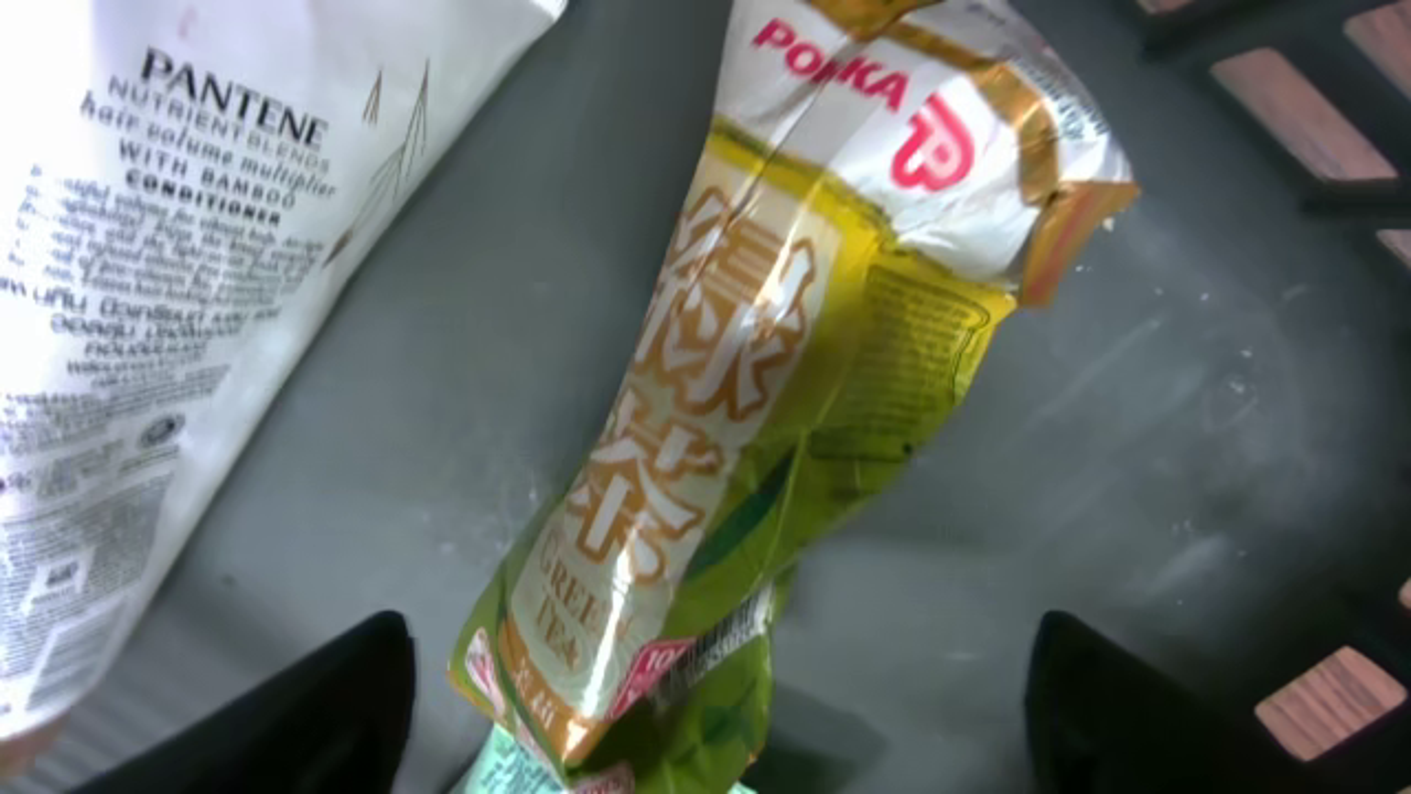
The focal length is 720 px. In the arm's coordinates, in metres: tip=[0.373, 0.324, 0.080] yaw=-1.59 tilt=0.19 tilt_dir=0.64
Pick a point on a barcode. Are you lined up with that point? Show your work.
Barcode: at (80, 642)
Where the gripper would land: (702, 651)
Error right in the picture: about -0.128 m
Error up in the picture: about -0.029 m
Picture right, in the arm's axes = (cos(yaw), sin(yaw)) = (cos(-1.59), sin(-1.59)) = (-0.019, -1.000)
Picture up, in the arm's axes = (-sin(yaw), cos(yaw)) = (1.000, -0.019)
Move = error right * picture right + error up * picture up = -0.128 * (-0.019, -1.000) + (-0.029) * (1.000, -0.019) = (-0.027, 0.129) m
New position = tip + move = (0.373, 0.324) + (-0.027, 0.129) = (0.346, 0.453) m
Distance to move = sqrt((-0.027)^2 + 0.129^2) = 0.132 m
Lined up (within 0.02 m)? 0.132 >= 0.02, so no
